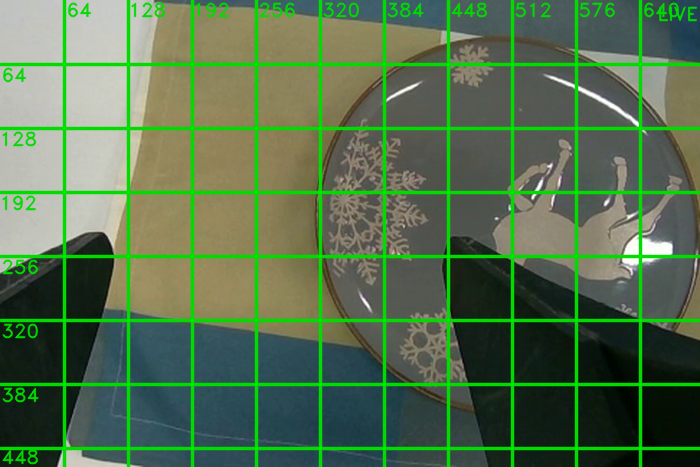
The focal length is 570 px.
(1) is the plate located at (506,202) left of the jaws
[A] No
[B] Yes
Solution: A
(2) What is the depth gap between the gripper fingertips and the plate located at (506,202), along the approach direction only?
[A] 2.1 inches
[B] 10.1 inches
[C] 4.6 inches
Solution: C
